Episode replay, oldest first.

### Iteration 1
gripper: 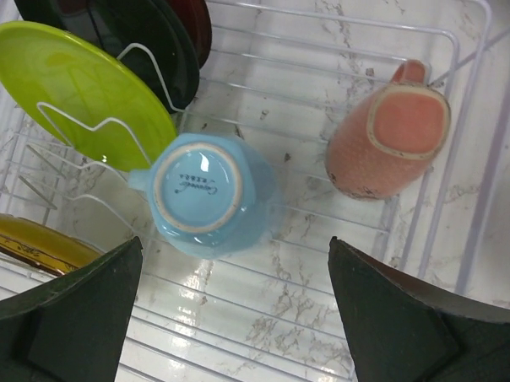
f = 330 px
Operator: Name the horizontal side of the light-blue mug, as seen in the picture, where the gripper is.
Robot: Right.
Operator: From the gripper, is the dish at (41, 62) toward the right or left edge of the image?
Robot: Left.
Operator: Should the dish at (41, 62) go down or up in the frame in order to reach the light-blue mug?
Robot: Down.

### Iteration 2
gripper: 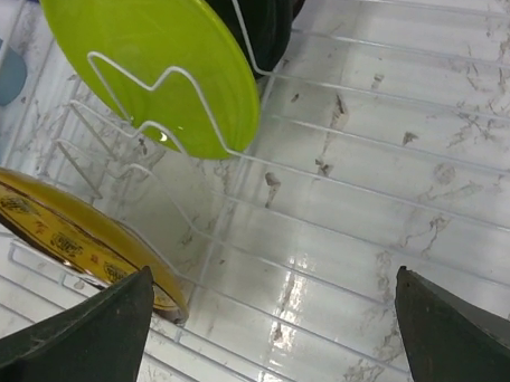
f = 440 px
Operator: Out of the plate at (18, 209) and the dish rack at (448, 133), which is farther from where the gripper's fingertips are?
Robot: The plate.
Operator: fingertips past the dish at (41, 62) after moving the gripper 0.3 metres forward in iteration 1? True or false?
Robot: True.
